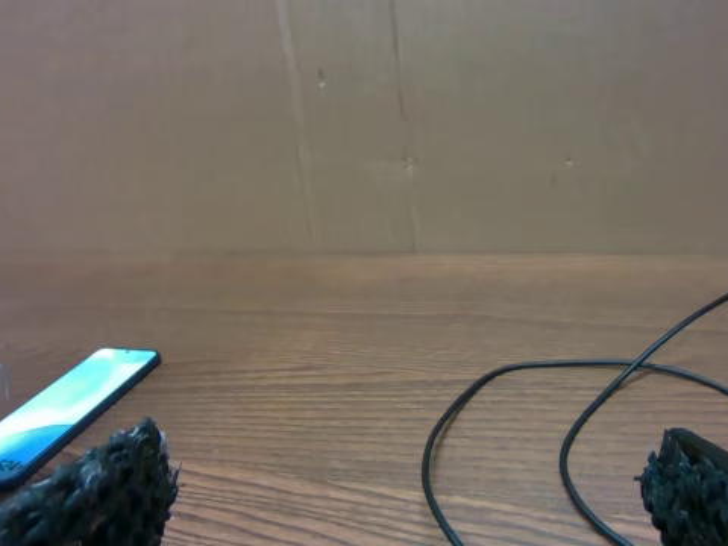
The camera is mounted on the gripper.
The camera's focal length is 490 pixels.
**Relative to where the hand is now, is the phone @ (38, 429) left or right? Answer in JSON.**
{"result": "left"}

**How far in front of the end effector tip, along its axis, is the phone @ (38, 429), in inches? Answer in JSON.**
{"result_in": 8.8}

